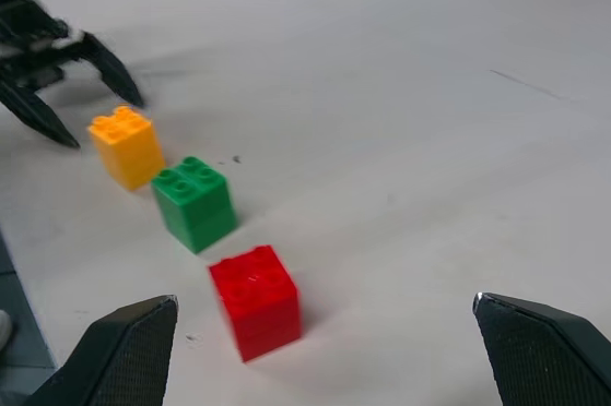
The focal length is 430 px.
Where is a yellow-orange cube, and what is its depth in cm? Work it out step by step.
Location: (124, 136)
Edge pixels: (114, 114), (146, 182)
Span in pixels = sqrt((146 - 114)**2 + (182 - 114)**2) = 75 px
Physical span ~ 4.6 cm
Depth = focal length * physical span / span in pixels = 430 * 4.6 / 75 = 26.4 cm
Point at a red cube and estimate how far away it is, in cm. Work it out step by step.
Location: (258, 291)
Edge pixels: (243, 254), (278, 346)
Span in pixels = sqrt((278 - 243)**2 + (346 - 254)**2) = 98 px
Physical span ~ 4.3 cm
Depth = focal length * physical span / span in pixels = 430 * 4.3 / 98 = 18.9 cm
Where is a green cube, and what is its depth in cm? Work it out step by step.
Location: (192, 193)
Edge pixels: (177, 166), (216, 241)
Span in pixels = sqrt((216 - 177)**2 + (241 - 166)**2) = 85 px
Physical span ~ 4.5 cm
Depth = focal length * physical span / span in pixels = 430 * 4.5 / 85 = 22.8 cm
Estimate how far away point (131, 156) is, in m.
0.267
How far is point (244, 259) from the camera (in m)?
0.185
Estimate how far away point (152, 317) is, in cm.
8.3
